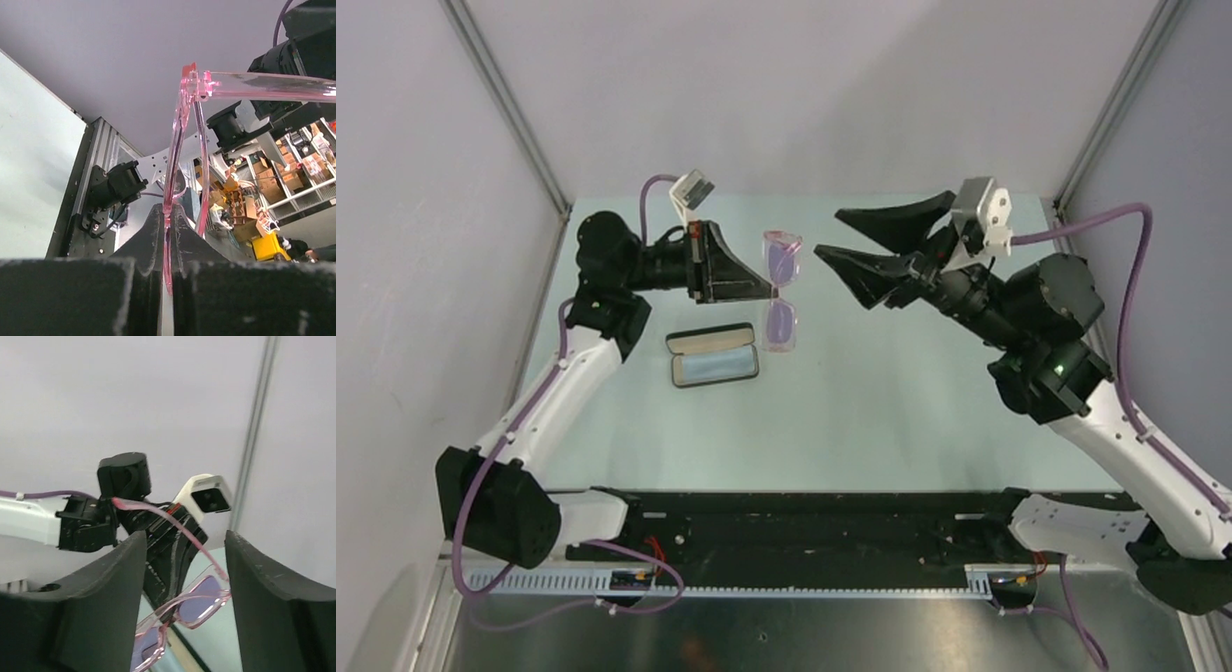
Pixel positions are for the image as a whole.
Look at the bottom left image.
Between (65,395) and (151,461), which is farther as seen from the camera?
(151,461)

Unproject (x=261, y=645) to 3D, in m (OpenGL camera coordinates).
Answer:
(0.026, -0.040, -0.074)

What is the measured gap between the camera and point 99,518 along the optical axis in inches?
15.02

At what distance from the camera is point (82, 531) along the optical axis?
1.222 ft

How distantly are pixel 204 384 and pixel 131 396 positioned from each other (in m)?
0.216

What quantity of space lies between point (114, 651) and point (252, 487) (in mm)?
906

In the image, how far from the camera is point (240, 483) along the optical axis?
963mm

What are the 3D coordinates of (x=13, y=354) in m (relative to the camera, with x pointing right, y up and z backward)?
(-0.320, 0.310, -0.588)

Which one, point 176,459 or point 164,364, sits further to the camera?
point 176,459

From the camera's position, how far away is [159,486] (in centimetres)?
86.0

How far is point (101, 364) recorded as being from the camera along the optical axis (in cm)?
65.6

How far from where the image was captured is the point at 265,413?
32.78 inches

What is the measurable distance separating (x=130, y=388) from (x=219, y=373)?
0.865 ft

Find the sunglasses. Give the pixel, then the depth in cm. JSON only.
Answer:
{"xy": [191, 606], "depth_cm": 25.4}

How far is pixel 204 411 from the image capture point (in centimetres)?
80.7

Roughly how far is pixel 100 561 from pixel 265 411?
33.61 inches

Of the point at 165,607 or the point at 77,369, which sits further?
the point at 77,369

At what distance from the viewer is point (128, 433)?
0.753 m
